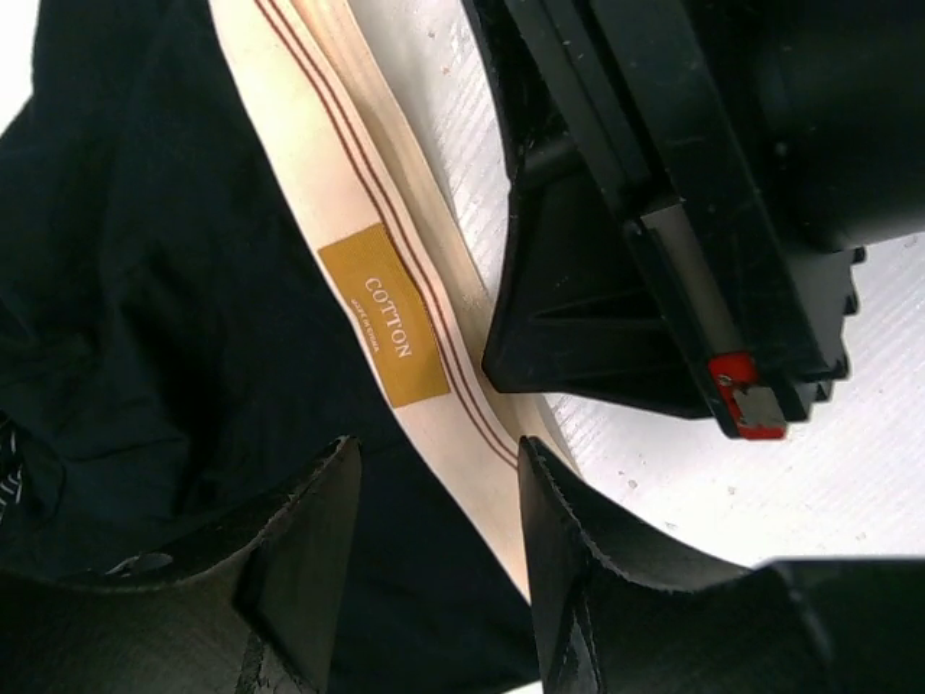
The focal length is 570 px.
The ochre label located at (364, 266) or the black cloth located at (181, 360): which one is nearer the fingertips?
The nearer one: the ochre label.
